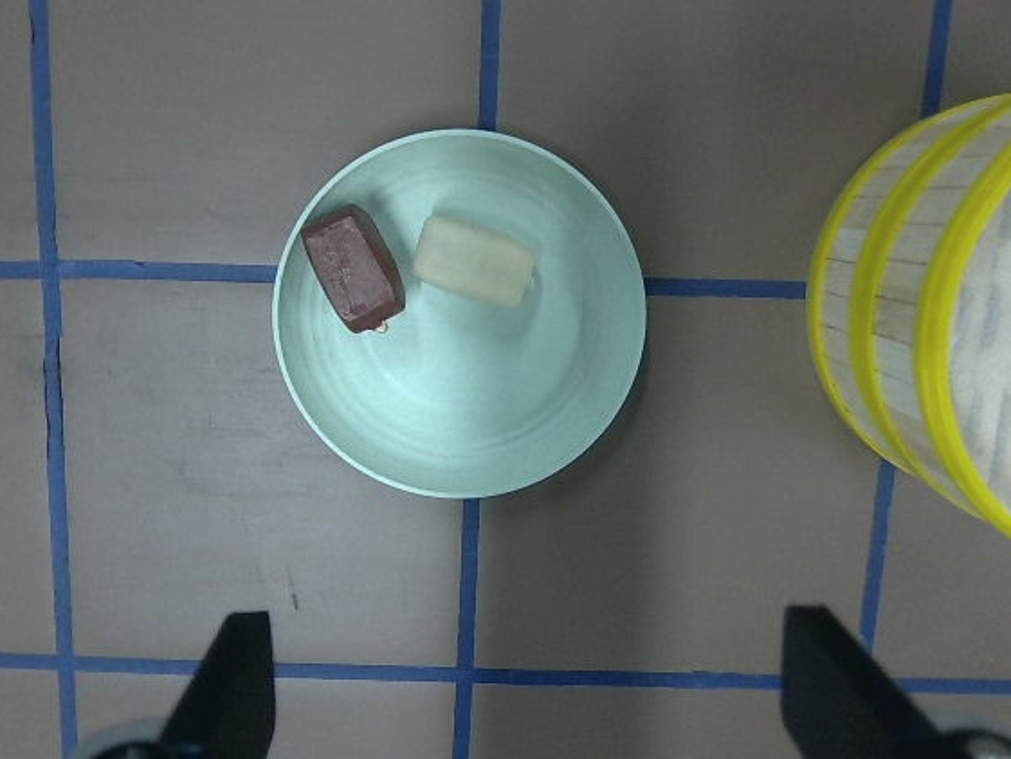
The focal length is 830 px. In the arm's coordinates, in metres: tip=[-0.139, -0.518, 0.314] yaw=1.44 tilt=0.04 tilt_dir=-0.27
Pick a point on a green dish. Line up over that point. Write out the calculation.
Green dish: pixel (474, 399)
Going straight down, the gripper lands at: (482, 351)
Gap right in the picture ≈ -0.004 m
Gap up in the picture ≈ -0.029 m
Picture right, in the arm's axes = (cos(yaw), sin(yaw)) = (cos(1.44), sin(1.44)) = (0.130, 0.991)
Picture up, in the arm's axes = (-sin(yaw), cos(yaw)) = (-0.991, 0.130)
Move = gap right × picture right + gap up × picture up = -0.004 × (0.130, 0.991) + (-0.029) × (-0.991, 0.130) = (0.028, -0.008) m
Target = tip + move = (-0.139, -0.518) + (0.028, -0.008) = (-0.111, -0.526) m
Distance to move = √(0.028² + (-0.008)²) = 0.029 m
Already lined up (within 0.02 m)? 0.029 ≥ 0.02, so no
